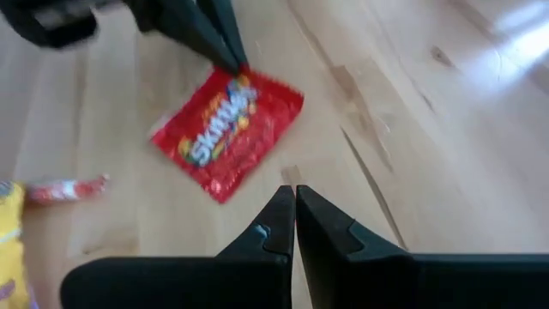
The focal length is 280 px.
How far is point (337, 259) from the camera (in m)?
0.06
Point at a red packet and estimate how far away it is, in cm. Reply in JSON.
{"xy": [218, 137], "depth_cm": 16.8}
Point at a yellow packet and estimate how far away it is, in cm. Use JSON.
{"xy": [14, 287], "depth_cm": 14.1}
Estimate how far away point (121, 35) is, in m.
0.26
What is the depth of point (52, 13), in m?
0.16
